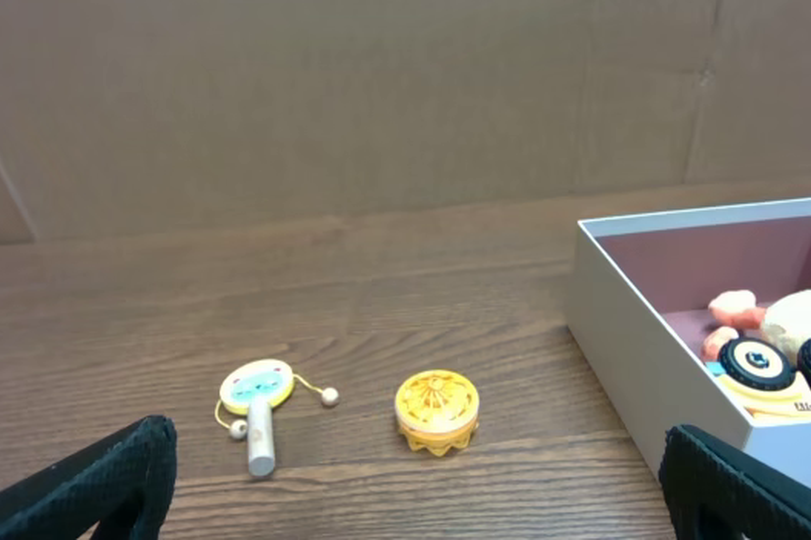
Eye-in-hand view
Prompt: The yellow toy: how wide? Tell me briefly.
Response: Somewhere near 4.9 cm.

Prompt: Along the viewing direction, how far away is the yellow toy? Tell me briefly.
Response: 29.9 cm, roughly.

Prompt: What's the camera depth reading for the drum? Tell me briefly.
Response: Estimated at 33.7 cm.

